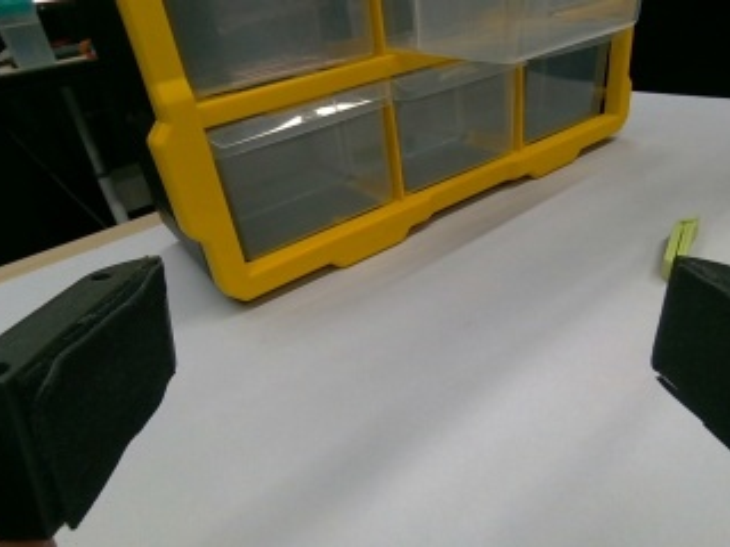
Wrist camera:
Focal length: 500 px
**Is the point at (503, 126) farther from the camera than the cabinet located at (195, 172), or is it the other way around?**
The point at (503, 126) is further away.

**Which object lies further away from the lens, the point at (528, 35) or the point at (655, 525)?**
Looks like the point at (528, 35).

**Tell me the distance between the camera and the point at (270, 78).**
Looks like 266 millimeters.

